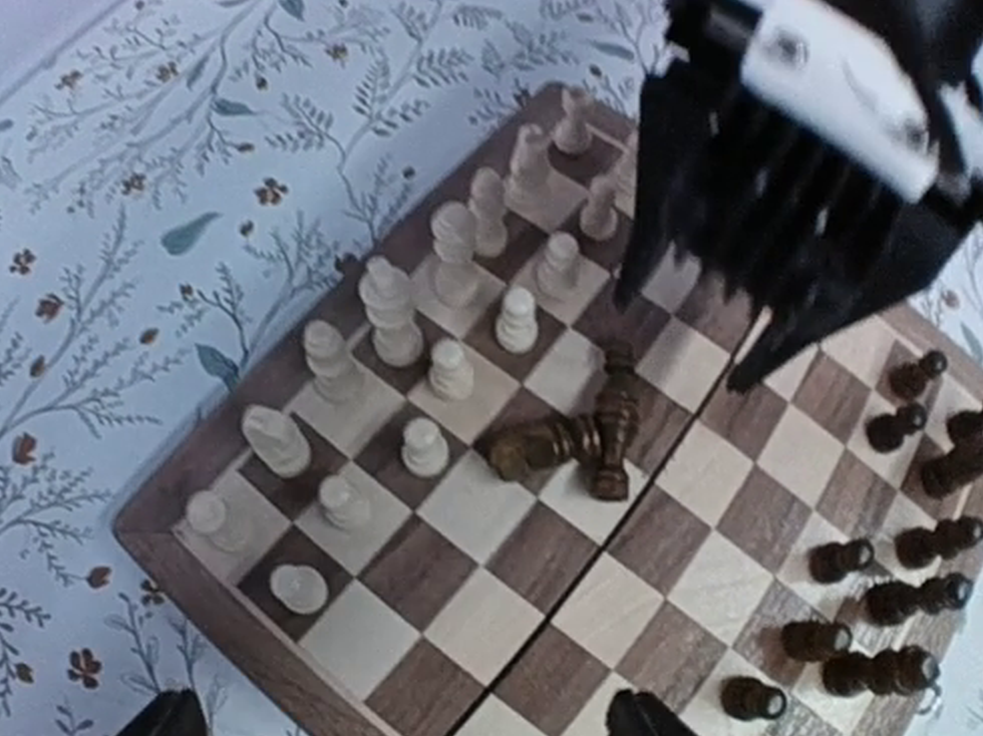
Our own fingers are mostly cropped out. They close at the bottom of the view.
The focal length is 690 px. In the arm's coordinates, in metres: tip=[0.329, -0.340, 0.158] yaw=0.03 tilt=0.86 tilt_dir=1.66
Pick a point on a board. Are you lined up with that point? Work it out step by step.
Board: at (492, 610)
Going straight down, the gripper lands at: (431, 693)
Offset right in the picture ~ 0.021 m
Offset up in the picture ~ 0.027 m
Picture right, in the arm's axes = (cos(yaw), sin(yaw)) = (cos(0.03), sin(0.03)) = (1.000, 0.030)
Picture up, in the arm's axes = (-sin(yaw), cos(yaw)) = (-0.030, 1.000)
Move = offset right * picture right + offset up * picture up = 0.021 * (1.000, 0.030) + 0.027 * (-0.030, 1.000) = (0.020, 0.028) m
Goal = tip + move = (0.329, -0.340) + (0.020, 0.028) = (0.349, -0.312) m
Length of the move = sqrt(0.020**2 + 0.028**2) = 0.034 m
Lined up (within 0.02 m)? 0.034 >= 0.02, so no
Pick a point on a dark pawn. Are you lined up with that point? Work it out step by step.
Dark pawn: at (887, 430)
Going straight down, the gripper lands at: (431, 693)
Offset right in the picture ~ 0.178 m
Offset up in the picture ~ 0.081 m
Picture right, in the arm's axes = (cos(yaw), sin(yaw)) = (cos(0.03), sin(0.03)) = (1.000, 0.030)
Picture up, in the arm's axes = (-sin(yaw), cos(yaw)) = (-0.030, 1.000)
Move = offset right * picture right + offset up * picture up = 0.178 * (1.000, 0.030) + 0.081 * (-0.030, 1.000) = (0.176, 0.086) m
Goal = tip + move = (0.329, -0.340) + (0.176, 0.086) = (0.505, -0.254) m
Length of the move = sqrt(0.176**2 + 0.086**2) = 0.196 m
Lined up (within 0.02 m)? 0.196 >= 0.02, so no
